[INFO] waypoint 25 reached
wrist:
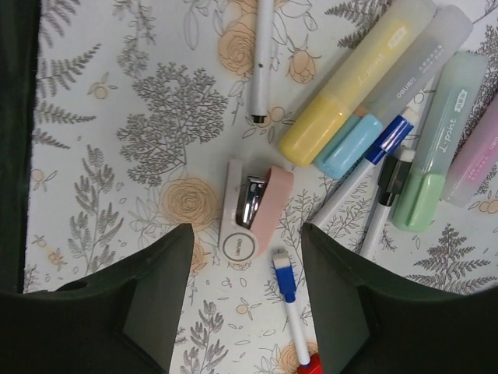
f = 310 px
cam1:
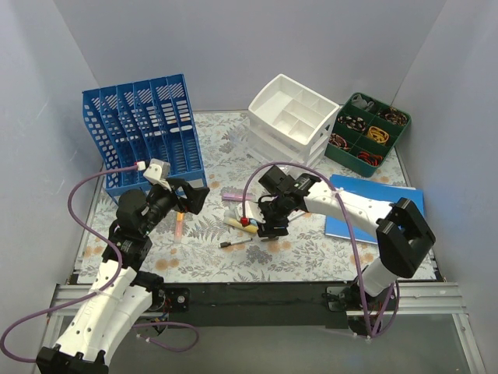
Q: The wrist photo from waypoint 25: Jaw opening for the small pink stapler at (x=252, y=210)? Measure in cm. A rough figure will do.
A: 4
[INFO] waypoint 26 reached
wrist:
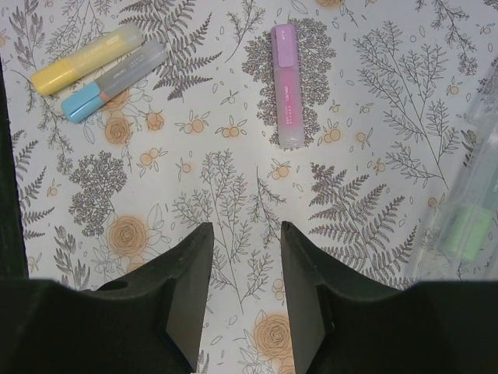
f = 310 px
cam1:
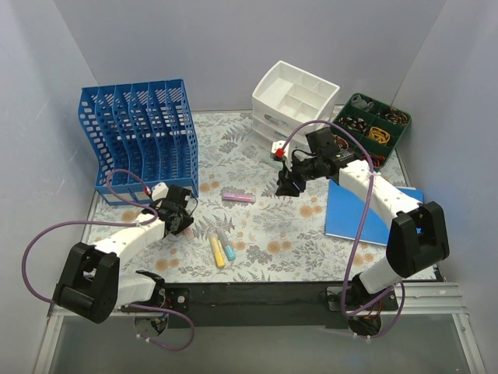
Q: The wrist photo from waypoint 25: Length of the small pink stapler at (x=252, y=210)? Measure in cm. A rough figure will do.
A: 6
